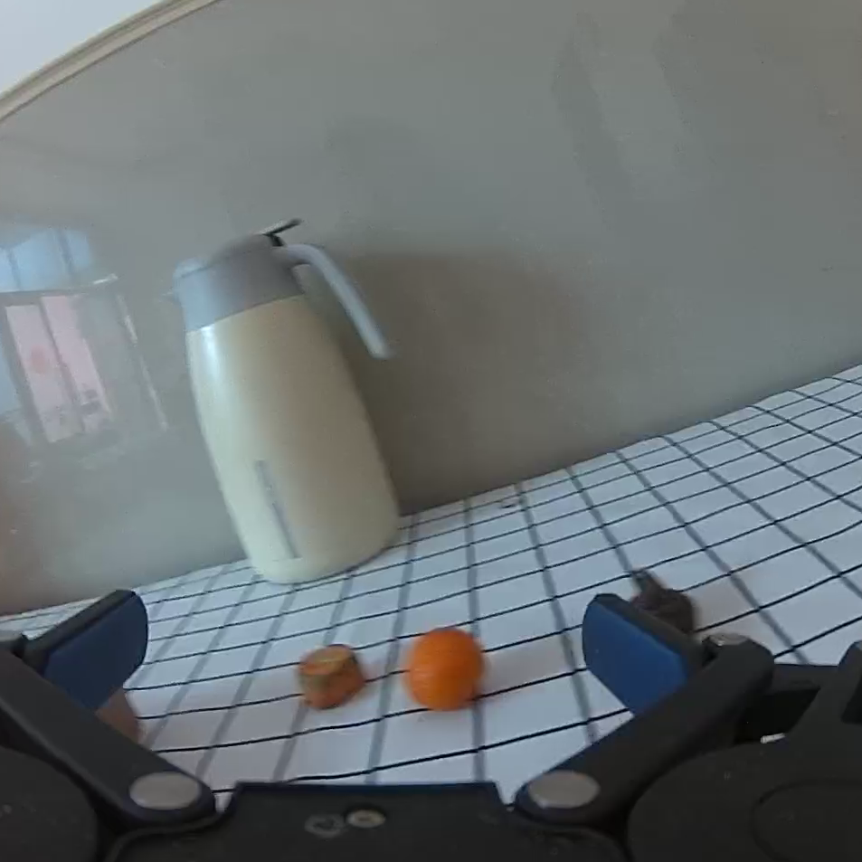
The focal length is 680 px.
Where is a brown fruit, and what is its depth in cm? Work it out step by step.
Position in the image: (331, 675)
Edges: (298, 685), (361, 669)
Span in pixels = √((361 - 298)² + (685 - 669)²) = 65 px
True span ≈ 3.3 cm
Depth = focal length × true span / span in pixels = 680 × 3.3 / 65 = 34.5 cm
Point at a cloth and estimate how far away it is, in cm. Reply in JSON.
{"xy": [836, 477], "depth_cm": 34.9}
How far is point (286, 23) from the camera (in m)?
0.55
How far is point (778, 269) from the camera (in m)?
0.53
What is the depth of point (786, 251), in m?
0.52
